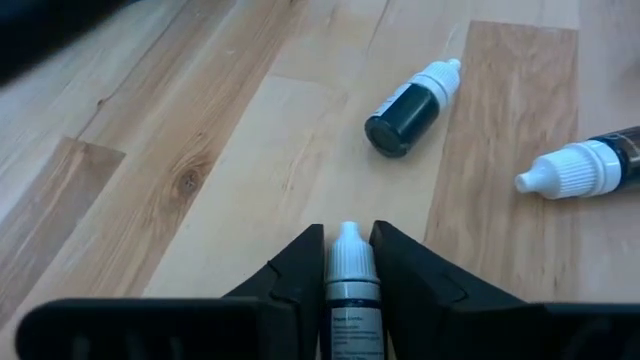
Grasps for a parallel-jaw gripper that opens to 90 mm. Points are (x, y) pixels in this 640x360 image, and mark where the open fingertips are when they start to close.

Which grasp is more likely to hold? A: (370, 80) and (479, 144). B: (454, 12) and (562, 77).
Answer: A

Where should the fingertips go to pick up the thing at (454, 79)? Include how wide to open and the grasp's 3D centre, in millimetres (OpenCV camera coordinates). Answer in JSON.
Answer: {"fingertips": [[384, 81], [471, 136]], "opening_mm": 39, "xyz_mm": [37, -27, 117]}

